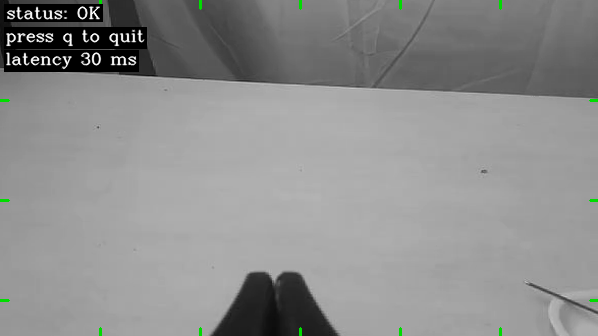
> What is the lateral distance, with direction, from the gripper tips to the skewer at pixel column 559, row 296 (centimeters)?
right by 19.8
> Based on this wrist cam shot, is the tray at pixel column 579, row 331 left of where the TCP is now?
Nope
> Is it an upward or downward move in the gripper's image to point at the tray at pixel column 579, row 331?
down
